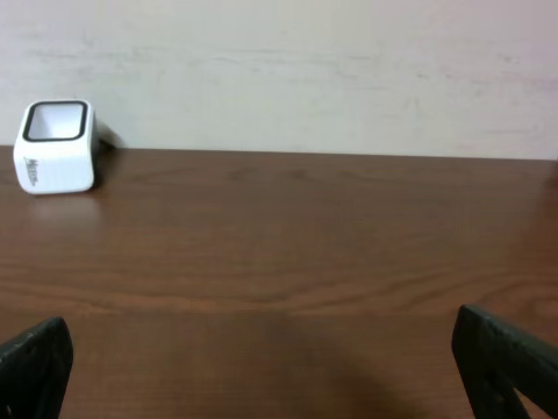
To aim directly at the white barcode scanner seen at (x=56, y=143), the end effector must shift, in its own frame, down.
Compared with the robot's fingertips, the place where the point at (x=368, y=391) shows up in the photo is lower.
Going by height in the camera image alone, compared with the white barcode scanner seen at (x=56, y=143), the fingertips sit lower.
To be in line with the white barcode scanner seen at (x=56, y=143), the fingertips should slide 242 mm left.
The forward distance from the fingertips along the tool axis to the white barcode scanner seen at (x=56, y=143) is 367 mm.
